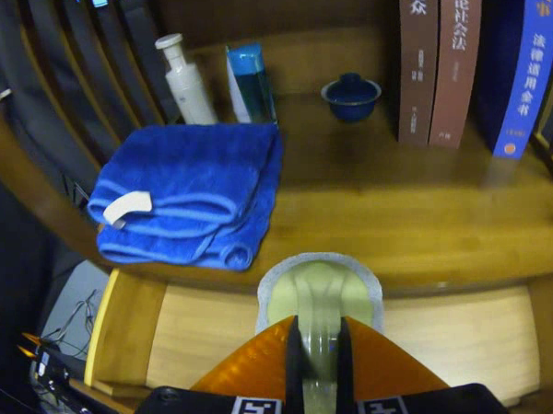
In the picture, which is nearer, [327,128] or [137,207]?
[137,207]

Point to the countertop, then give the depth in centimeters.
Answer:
(408, 223), 25.5 centimeters

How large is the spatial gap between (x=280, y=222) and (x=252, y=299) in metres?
0.133

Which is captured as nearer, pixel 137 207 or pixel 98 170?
pixel 137 207

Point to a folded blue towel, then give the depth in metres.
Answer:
(190,191), 0.255 metres

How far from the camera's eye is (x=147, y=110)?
1.250 feet

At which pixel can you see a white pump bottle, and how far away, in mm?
(187,79), 331 mm

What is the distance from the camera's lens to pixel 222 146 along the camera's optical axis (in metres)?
0.290

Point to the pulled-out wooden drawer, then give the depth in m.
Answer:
(463,331), 0.260 m

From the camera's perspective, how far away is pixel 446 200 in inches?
10.24

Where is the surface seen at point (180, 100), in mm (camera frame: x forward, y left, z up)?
(351, 127, 152)

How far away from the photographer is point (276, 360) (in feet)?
0.316

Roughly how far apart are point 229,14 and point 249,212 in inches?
13.10

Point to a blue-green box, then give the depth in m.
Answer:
(250,85), 0.324 m

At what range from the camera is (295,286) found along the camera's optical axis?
0.496 ft

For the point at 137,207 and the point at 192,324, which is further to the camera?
the point at 192,324

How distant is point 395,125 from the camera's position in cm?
34.8

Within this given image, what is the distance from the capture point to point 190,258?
0.830ft

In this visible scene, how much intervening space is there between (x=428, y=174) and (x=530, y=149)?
158 millimetres

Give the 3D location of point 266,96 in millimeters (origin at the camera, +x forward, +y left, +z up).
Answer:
(344, 15, 153)

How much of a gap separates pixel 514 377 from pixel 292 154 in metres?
0.408

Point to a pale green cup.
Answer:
(319,294)

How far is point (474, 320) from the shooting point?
10.36 inches
